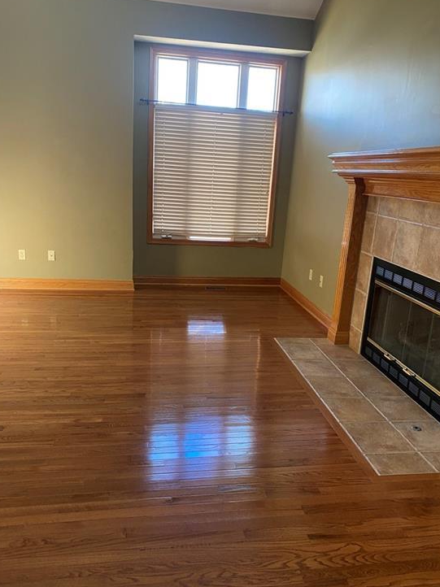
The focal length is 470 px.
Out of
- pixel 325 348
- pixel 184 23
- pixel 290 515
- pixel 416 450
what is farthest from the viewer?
pixel 184 23

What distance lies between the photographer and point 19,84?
474 cm

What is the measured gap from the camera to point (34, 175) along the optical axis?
195 inches

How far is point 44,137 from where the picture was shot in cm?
489

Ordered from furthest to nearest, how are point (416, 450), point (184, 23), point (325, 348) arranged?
1. point (184, 23)
2. point (325, 348)
3. point (416, 450)

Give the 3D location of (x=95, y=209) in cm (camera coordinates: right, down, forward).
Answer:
(-133, -90, 512)

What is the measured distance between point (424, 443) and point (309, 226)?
2893mm

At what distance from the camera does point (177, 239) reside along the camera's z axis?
565cm

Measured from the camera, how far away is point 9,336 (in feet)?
12.8

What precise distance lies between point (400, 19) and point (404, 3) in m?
0.10

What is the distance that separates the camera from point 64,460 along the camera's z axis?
237 centimetres

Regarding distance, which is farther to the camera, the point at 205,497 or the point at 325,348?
the point at 325,348

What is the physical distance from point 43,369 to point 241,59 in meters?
3.93

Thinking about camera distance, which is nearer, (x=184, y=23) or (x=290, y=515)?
(x=290, y=515)

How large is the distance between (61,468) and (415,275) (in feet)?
8.13

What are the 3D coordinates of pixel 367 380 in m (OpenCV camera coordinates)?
(1.07, 0.63, 3.43)

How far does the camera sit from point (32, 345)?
12.4 feet

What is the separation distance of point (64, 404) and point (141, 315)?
1798 mm

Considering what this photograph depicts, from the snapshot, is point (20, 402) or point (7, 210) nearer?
point (20, 402)

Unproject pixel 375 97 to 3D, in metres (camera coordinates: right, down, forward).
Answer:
(1.19, -1.51, 3.66)

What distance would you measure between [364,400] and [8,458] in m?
2.15

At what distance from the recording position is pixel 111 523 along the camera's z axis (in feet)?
6.46

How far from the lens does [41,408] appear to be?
2.84 metres
